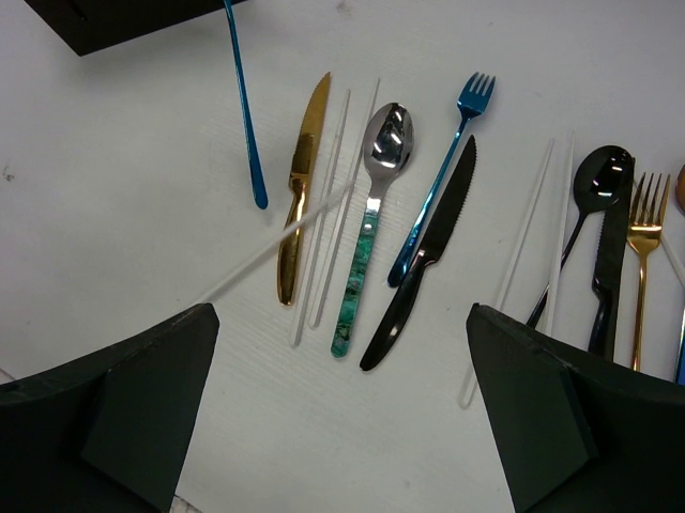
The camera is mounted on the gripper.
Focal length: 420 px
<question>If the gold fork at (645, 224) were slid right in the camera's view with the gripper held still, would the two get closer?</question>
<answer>No.</answer>
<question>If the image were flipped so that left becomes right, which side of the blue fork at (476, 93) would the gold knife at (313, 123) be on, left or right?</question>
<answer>Right.</answer>
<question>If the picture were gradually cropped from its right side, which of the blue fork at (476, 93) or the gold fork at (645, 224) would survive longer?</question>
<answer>The blue fork.</answer>
